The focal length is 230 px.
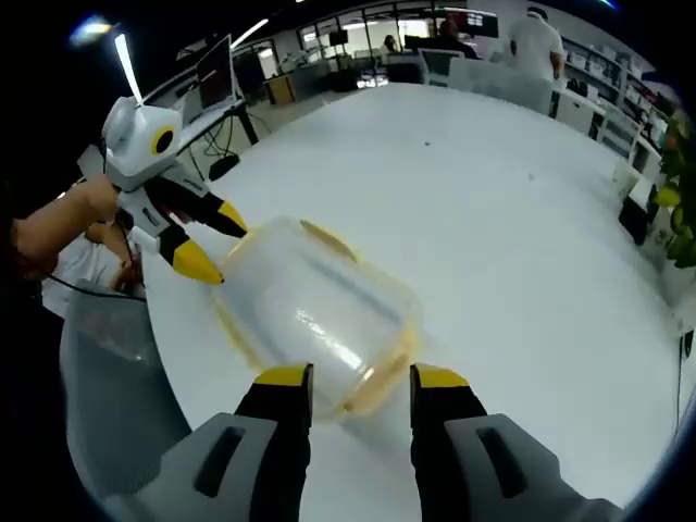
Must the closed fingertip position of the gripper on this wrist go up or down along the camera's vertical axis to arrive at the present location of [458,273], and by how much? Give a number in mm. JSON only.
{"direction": "up", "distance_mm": 46}

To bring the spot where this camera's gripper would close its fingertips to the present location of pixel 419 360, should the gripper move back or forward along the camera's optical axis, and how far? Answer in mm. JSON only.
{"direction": "forward", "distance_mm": 58}

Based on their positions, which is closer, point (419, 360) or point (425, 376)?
point (425, 376)

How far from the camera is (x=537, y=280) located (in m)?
0.200

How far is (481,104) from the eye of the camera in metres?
0.541

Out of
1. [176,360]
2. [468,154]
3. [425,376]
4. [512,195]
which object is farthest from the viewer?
[468,154]

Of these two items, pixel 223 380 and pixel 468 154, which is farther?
pixel 468 154

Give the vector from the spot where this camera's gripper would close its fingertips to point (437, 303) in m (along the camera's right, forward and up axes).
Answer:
(0.066, 0.084, 0.017)

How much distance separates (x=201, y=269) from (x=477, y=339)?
0.248 m

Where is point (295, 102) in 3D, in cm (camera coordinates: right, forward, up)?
(-134.2, 390.7, 346.5)

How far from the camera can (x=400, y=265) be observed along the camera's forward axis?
245mm

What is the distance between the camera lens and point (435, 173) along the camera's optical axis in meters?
0.330

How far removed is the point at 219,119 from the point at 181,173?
49.1 centimetres

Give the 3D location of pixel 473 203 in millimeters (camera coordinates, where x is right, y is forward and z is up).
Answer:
(158, 279, 83)

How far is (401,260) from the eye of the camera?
9.79 inches

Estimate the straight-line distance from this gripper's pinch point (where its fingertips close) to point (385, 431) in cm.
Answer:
8.8

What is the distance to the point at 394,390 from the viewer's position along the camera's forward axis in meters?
0.174

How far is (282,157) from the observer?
469mm

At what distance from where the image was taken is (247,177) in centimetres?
44.9

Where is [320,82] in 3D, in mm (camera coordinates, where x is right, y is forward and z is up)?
(-832, 3851, 4024)

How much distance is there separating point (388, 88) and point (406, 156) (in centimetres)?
66.7

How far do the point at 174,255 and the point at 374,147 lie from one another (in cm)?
39.3

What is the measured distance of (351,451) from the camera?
14.7 centimetres

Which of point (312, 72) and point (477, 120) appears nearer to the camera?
point (477, 120)

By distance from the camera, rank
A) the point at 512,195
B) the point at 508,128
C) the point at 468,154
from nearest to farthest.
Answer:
the point at 512,195
the point at 468,154
the point at 508,128

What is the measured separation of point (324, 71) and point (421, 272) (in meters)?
5.574

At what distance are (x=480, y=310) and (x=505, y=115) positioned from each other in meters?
0.651
